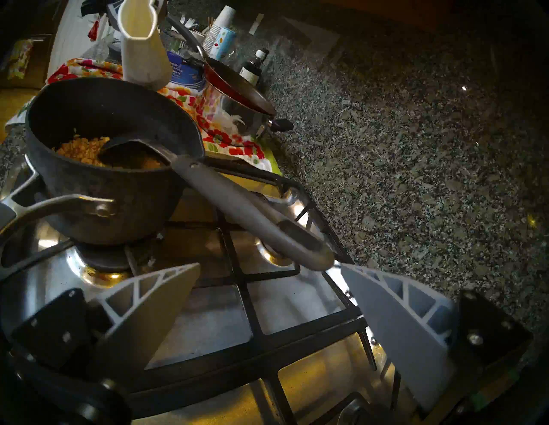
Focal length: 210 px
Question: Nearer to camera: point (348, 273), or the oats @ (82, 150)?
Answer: point (348, 273)

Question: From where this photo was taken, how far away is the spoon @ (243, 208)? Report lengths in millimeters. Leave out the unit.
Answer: 112

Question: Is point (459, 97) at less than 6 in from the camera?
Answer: No.

